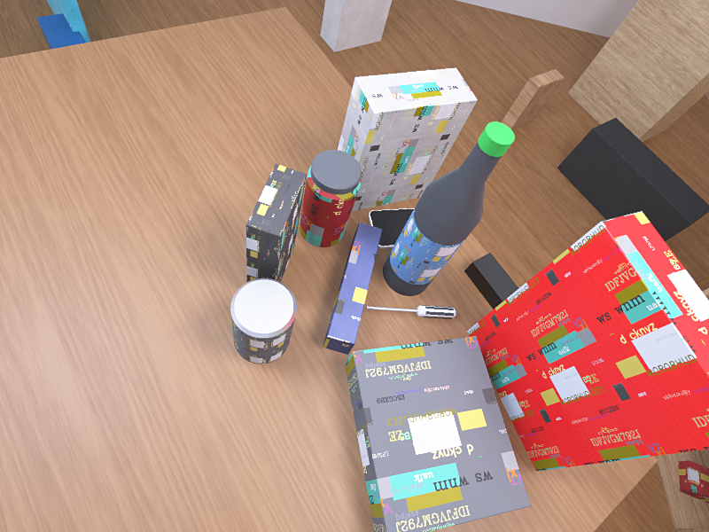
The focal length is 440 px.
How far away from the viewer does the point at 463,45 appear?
255.3cm

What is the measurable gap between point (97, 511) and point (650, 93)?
2.696 m

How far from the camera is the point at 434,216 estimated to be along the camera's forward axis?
1.669ft

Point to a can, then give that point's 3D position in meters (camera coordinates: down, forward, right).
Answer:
(262,319), at (0.060, 0.489, -0.102)

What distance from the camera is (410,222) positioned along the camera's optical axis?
56.2 cm

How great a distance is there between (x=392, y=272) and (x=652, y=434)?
356mm

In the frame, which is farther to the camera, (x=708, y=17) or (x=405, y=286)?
(x=708, y=17)

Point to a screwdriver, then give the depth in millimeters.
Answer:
(424,311), 643 millimeters

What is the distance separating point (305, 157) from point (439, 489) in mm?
543

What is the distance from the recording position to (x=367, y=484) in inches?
20.69

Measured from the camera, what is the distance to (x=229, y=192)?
0.692 m

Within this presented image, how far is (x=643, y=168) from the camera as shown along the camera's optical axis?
1903mm

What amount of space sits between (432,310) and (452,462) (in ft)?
0.694

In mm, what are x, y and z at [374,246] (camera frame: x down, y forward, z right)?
(-28, 643, 29)

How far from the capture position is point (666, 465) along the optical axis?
1.557 meters

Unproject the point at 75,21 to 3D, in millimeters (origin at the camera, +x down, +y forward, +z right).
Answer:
(-910, 1636, -1039)

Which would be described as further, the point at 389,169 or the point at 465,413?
the point at 389,169

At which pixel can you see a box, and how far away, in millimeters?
(353, 290), 601 millimeters

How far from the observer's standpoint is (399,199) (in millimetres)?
745
